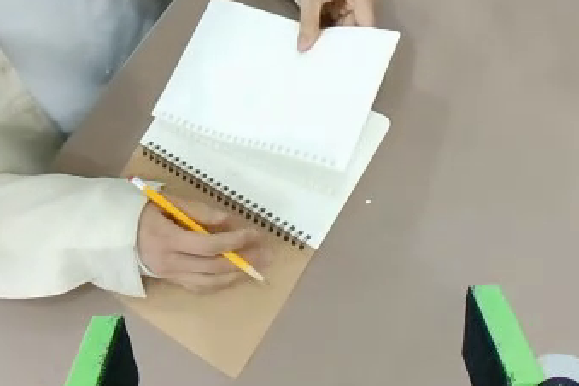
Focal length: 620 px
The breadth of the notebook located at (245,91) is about 12.5 cm.
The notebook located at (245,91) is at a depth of 58.3 cm.
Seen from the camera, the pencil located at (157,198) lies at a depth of 54.5 cm.
